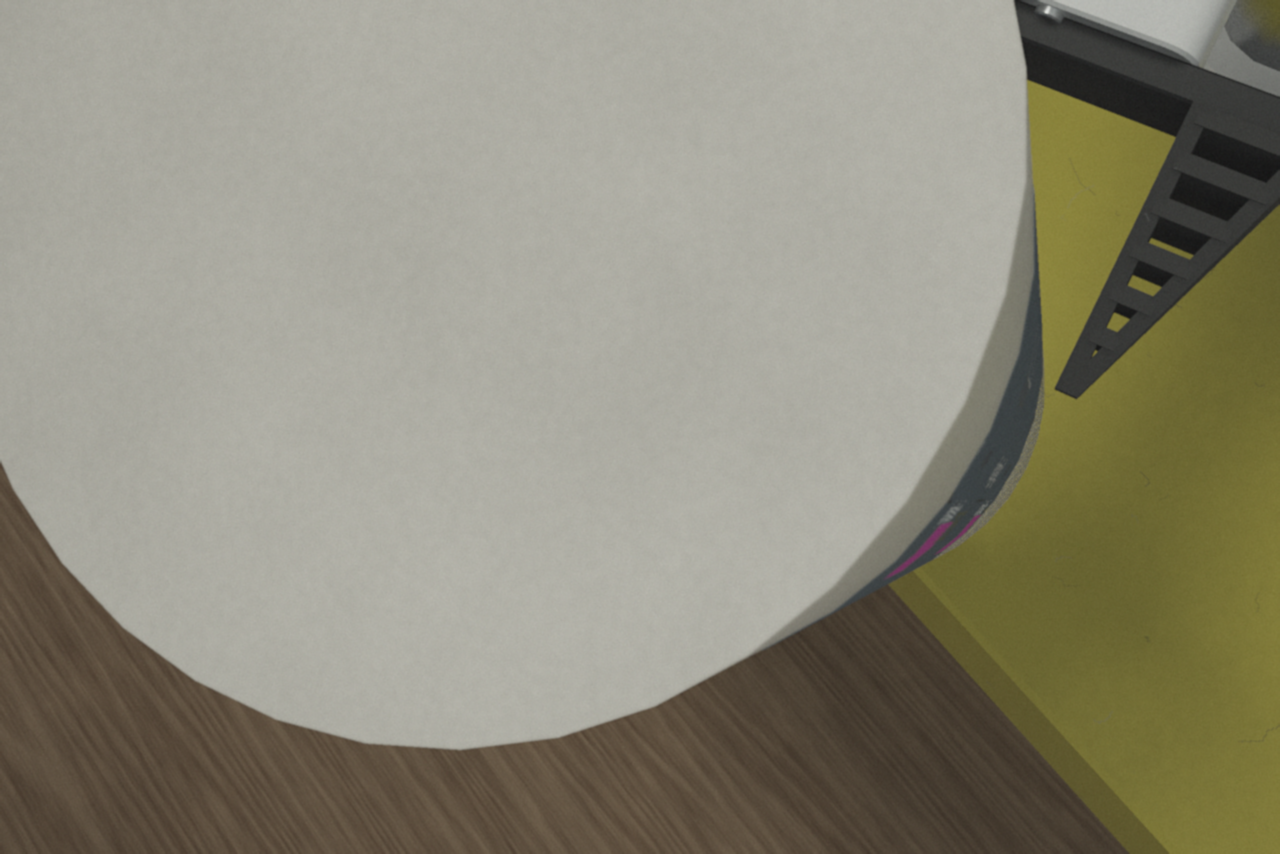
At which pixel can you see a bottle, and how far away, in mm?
(508, 334), 104 mm

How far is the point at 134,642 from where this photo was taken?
1278mm

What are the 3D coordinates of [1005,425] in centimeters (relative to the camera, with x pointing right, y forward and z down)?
(4.0, 15.6, 0.0)

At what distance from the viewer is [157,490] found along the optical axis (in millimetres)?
112

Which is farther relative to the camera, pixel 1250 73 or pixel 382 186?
pixel 1250 73

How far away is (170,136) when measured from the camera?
113 millimetres

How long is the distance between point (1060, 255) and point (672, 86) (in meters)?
0.45

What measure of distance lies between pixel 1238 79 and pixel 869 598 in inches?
33.23

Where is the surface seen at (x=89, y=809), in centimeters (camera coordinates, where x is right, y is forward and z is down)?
(-47.2, 121.4, 32.8)

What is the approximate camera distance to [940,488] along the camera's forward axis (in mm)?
117

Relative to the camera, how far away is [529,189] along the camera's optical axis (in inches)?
4.11

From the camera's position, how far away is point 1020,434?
0.680 ft

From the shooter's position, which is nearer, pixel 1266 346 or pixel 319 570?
pixel 319 570

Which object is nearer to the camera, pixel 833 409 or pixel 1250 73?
pixel 833 409

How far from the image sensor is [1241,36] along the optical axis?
514mm

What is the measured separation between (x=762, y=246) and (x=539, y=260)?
17 millimetres

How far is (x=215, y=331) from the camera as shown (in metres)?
0.11

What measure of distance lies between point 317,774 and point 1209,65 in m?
0.97
